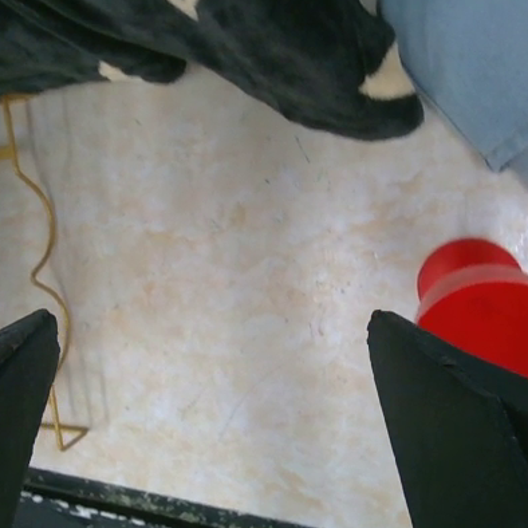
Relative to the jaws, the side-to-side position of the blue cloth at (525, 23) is 7.6 inches to the right.
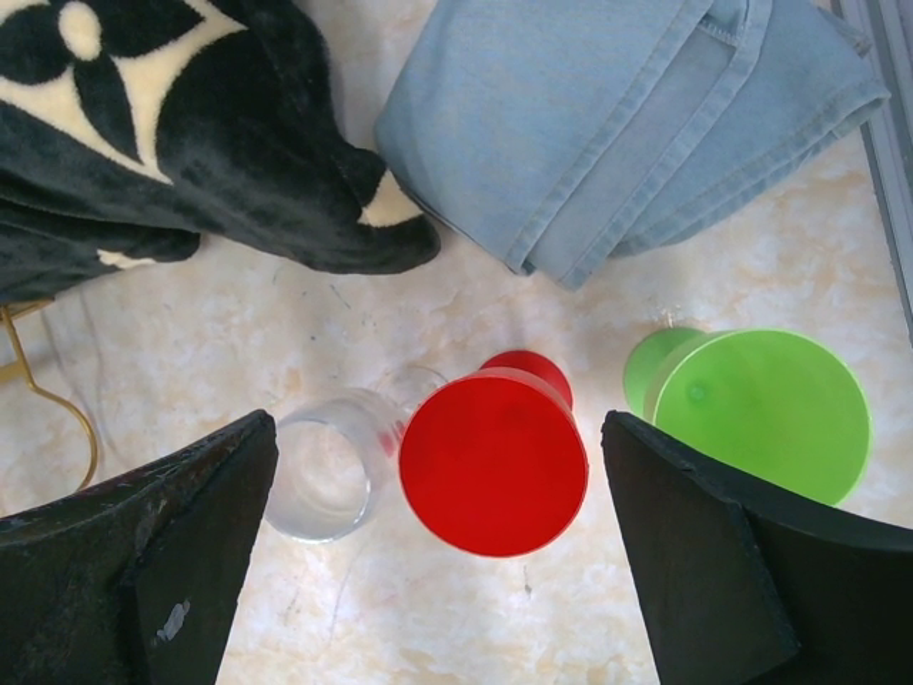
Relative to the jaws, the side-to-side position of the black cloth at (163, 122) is 5.8 inches to the left.
